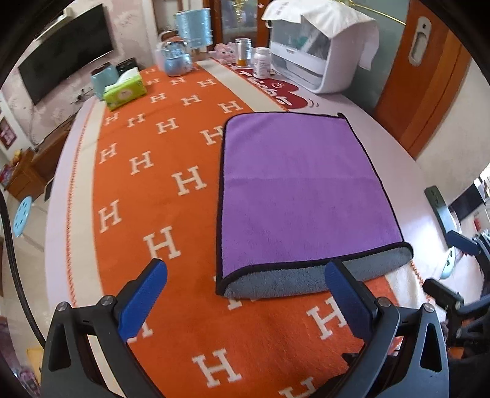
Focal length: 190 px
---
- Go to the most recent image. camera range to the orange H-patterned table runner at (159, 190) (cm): 27.7
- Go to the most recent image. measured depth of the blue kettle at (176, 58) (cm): 45.6
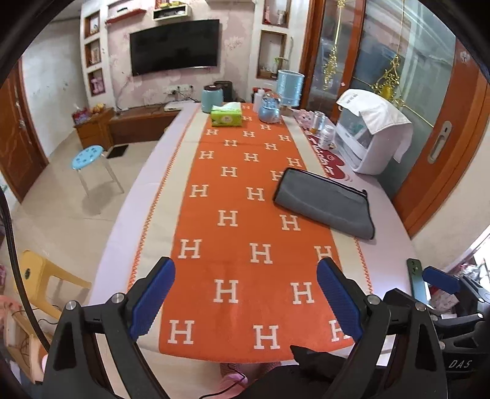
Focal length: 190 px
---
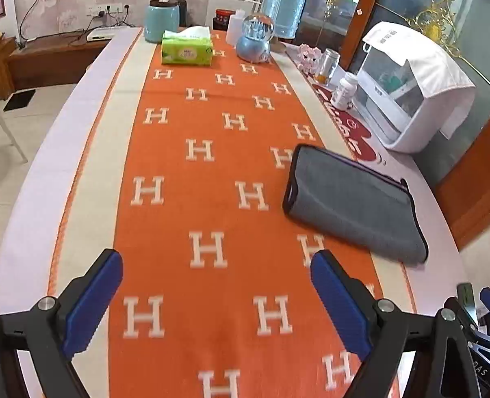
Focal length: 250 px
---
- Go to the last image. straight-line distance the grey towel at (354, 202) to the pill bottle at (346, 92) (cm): 33.5
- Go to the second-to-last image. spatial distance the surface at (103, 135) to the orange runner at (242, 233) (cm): 244.3
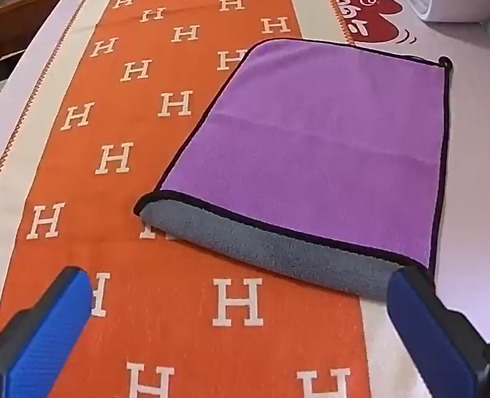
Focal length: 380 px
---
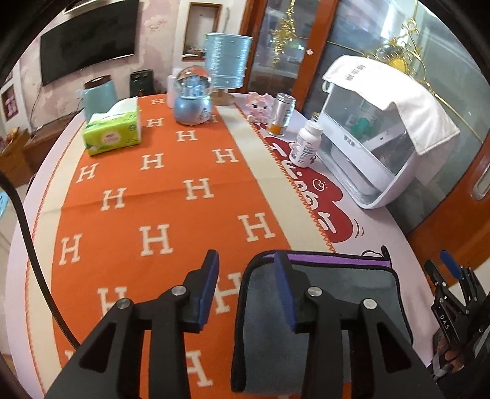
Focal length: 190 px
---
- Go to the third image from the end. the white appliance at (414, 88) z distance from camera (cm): 43.8
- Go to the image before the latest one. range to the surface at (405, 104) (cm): 43.4
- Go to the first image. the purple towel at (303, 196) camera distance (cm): 26.5
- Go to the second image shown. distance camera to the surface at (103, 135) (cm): 176.8
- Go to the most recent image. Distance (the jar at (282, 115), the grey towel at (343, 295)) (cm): 42.0
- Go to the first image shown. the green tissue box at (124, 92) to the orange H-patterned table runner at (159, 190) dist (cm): 41.4
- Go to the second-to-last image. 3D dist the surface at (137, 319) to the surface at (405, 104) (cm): 39.0
